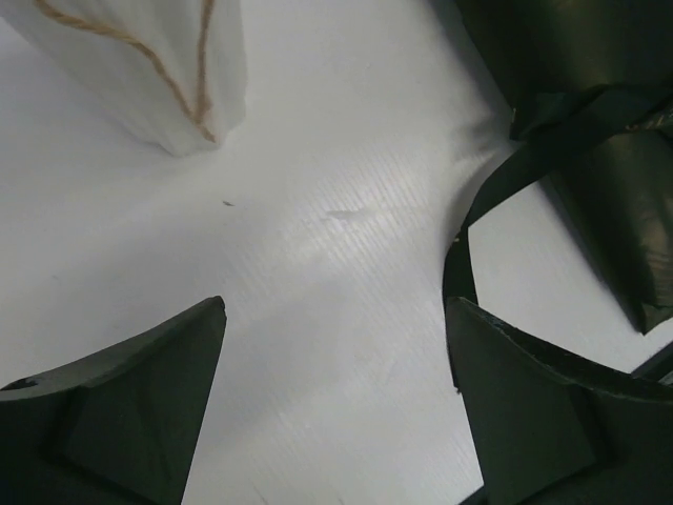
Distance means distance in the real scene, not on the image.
The direct distance between the point at (433, 78) and the point at (333, 238) works out to 126 mm.
Measured in 3D, the distance from the point at (221, 240) to the point at (47, 230) is 106 mm.
The point at (131, 236) and the point at (366, 327) are 162 mm apart.
The distance from the camera to the point at (366, 327) is 285 mm.
From where the picture was taken, the point at (433, 78) is about 286 mm away.
The distance from the camera to the point at (47, 230) comes out to 249 mm.
In camera coordinates, the point at (221, 240) has a depth of 267 mm.
In this image, the depth of the point at (333, 238) is roughly 279 mm.
